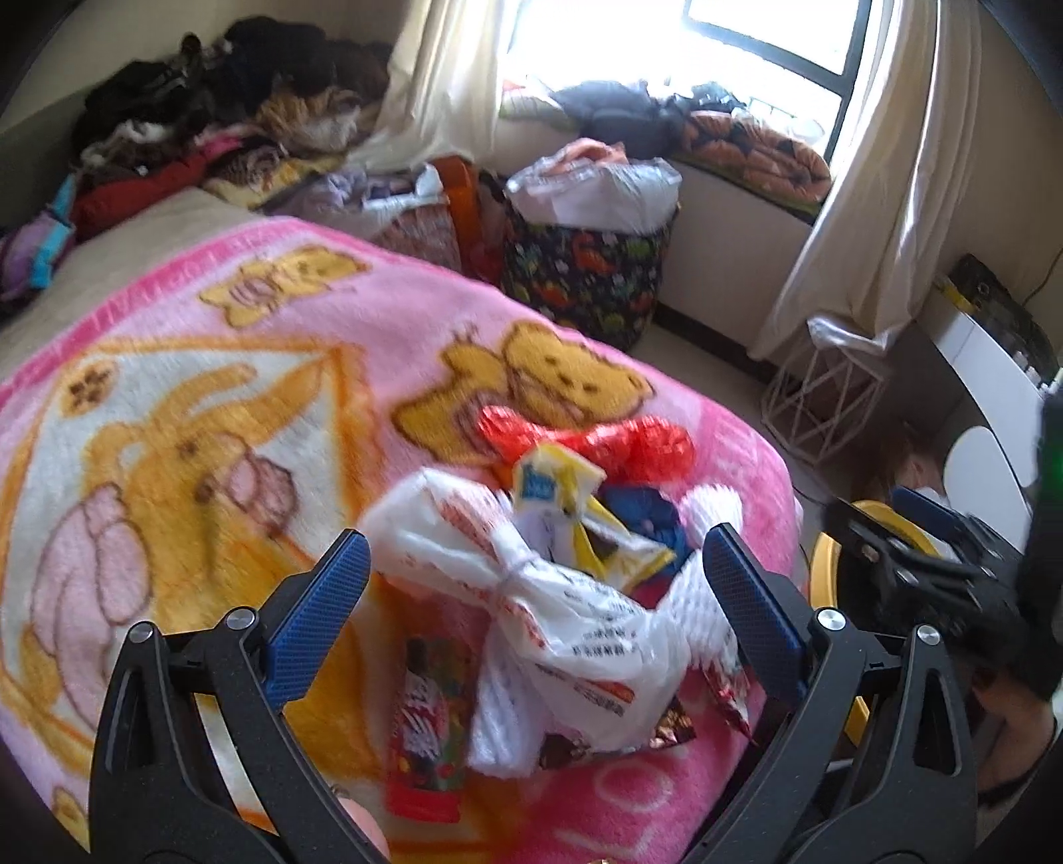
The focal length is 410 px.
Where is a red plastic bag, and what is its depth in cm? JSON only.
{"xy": [648, 451], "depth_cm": 26.0}
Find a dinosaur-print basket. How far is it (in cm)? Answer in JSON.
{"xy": [596, 283], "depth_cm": 109.6}
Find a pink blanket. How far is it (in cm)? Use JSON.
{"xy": [197, 439], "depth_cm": 23.4}
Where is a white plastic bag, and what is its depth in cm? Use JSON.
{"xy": [603, 661], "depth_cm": 11.9}
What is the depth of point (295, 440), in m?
0.254
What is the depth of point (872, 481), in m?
0.983
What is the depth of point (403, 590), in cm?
17.8
